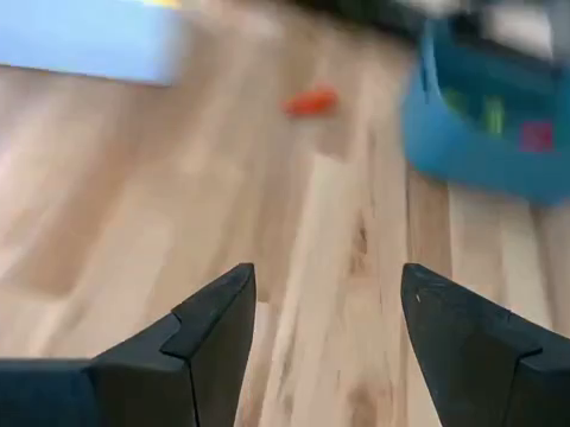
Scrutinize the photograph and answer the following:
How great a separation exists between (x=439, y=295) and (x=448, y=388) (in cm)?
1.9

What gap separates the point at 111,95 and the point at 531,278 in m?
0.391

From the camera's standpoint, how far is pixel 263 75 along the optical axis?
377 mm

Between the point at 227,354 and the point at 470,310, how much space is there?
49 mm

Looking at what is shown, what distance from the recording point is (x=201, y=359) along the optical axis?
63 mm

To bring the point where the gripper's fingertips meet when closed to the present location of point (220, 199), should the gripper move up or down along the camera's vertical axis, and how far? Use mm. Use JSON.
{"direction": "up", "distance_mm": 31}

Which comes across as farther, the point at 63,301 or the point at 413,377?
the point at 413,377

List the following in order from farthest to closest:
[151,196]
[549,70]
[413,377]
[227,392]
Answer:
[549,70] → [151,196] → [413,377] → [227,392]

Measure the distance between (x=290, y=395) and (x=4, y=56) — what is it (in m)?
0.335

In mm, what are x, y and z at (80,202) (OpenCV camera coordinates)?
(-142, -8, 270)

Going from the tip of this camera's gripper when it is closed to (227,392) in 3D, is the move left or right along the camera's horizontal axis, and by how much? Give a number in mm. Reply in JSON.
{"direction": "left", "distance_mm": 26}

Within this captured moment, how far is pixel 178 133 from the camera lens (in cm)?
31.9

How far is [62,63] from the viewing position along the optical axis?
317 mm

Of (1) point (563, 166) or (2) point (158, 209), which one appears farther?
(1) point (563, 166)

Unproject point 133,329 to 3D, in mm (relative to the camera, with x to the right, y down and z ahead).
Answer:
(-93, 71, 238)

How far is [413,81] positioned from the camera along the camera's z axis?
0.355 metres

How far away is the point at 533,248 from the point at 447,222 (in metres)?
0.089

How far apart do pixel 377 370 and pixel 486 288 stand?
0.125m

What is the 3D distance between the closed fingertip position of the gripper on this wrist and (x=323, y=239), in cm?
19.2

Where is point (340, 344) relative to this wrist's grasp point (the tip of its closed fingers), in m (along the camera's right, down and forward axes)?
(0.024, 0.070, 0.152)

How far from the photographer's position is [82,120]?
0.303 meters

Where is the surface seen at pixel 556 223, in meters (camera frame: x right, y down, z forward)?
(0.268, 0.010, 0.368)

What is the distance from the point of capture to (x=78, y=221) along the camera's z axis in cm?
26.4

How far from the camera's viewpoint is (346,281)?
0.938 ft

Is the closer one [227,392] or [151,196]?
[227,392]

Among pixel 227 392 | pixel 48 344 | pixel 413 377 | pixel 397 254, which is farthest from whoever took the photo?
pixel 397 254

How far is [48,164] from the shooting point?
0.279 m
